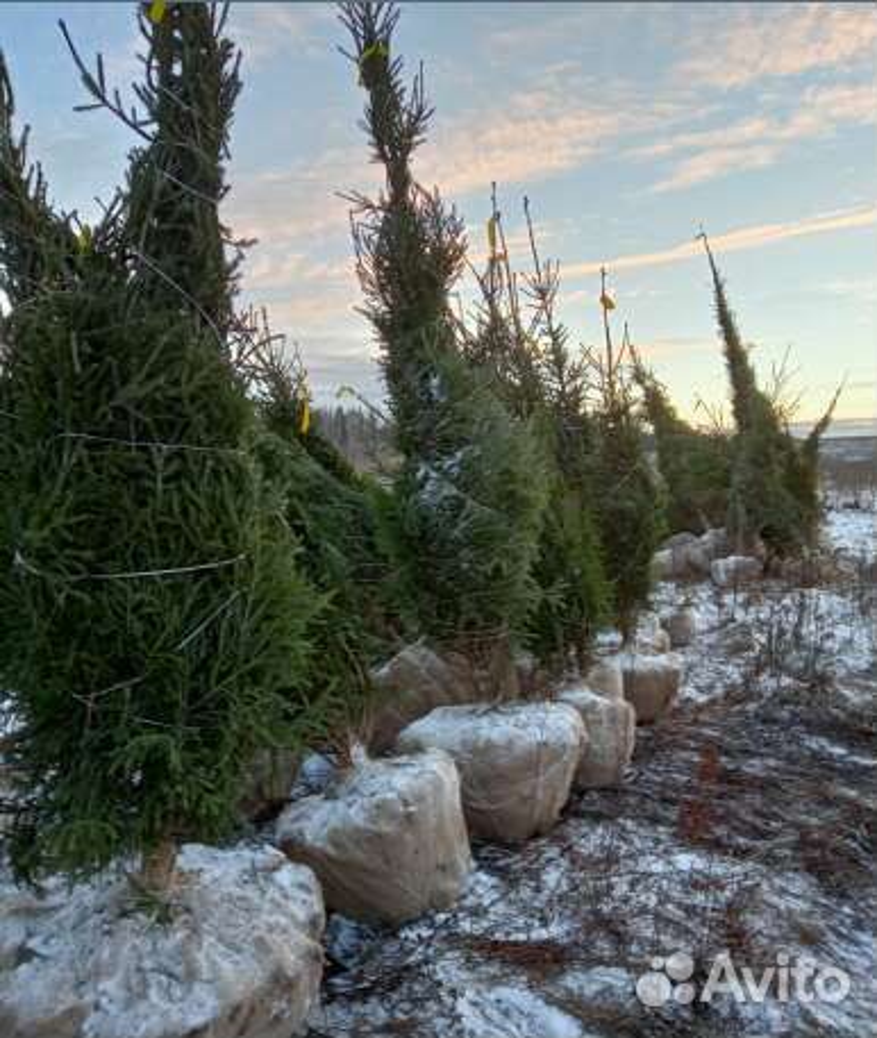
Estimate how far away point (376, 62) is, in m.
4.994
